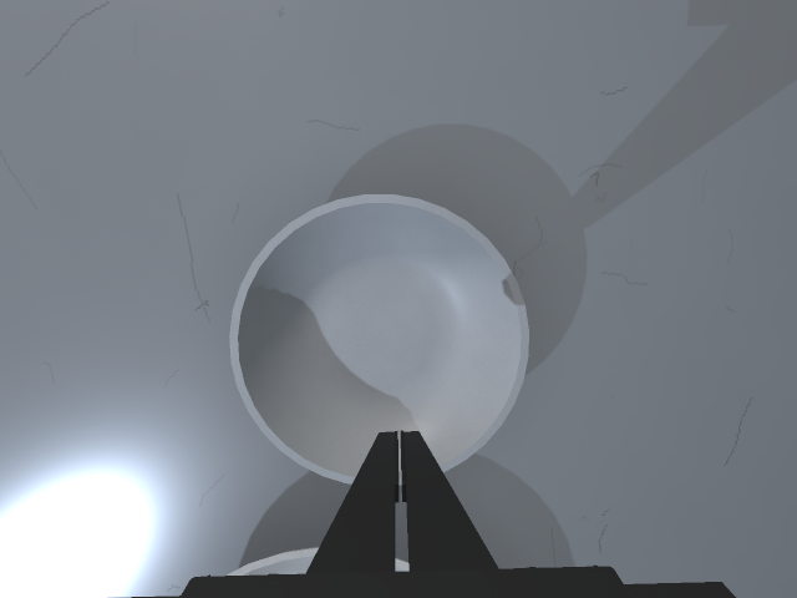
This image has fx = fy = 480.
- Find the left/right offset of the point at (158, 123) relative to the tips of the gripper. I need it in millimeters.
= left: 93
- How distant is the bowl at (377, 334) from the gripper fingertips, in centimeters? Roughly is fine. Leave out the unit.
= 6
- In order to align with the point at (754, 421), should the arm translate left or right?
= right
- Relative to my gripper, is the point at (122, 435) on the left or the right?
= left
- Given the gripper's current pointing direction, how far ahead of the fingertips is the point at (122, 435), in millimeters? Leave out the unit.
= 59
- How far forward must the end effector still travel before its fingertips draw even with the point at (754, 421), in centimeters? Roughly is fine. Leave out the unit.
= 7
